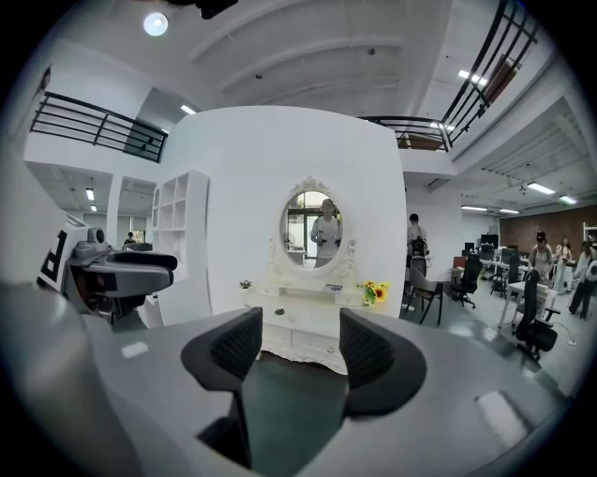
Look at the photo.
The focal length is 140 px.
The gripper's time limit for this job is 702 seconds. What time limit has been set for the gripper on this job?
702 seconds
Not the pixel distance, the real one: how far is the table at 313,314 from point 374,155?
1157 millimeters
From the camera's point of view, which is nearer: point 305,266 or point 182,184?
point 305,266
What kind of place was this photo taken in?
It was taken in a bright indoor space that looks like an open office with a high ceiling and railings above.
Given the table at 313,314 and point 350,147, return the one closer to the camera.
the table at 313,314
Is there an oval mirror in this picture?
Yes, there is an oval mirror with an ornate pale frame.
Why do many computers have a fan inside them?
The fan moves air over the hot parts to keep them from overheating.
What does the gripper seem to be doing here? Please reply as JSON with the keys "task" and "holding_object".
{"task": "facing a white dressing table with its jaws open", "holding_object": false}
